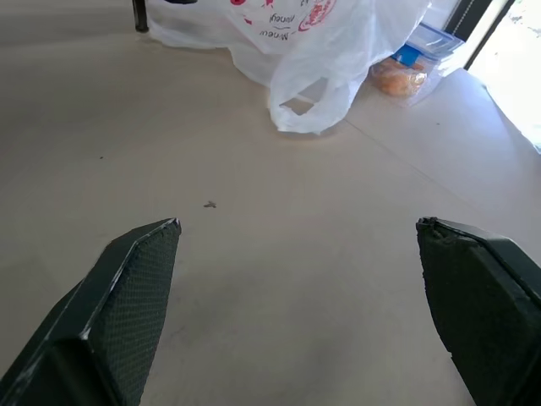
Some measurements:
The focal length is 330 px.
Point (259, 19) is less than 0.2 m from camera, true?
no
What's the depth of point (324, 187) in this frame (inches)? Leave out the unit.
11.0
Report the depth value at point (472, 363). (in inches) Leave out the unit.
2.8
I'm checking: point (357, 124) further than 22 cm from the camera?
yes
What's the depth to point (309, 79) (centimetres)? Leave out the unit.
30.9
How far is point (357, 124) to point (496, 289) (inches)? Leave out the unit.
13.1
